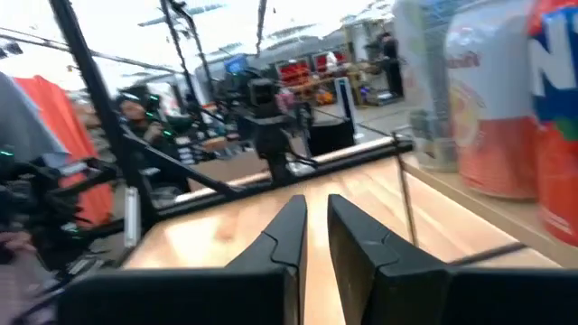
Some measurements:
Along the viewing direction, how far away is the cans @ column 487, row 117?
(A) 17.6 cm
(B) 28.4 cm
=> (A)
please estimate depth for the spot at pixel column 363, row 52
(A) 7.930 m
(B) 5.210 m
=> (B)
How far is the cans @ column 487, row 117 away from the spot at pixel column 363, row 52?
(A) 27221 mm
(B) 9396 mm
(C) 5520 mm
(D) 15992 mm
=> (C)
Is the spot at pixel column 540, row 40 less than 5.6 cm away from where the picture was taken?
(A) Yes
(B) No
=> (B)
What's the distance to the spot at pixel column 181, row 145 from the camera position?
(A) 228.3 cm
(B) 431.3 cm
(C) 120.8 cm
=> (A)
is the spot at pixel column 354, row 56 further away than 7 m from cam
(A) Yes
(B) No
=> (B)
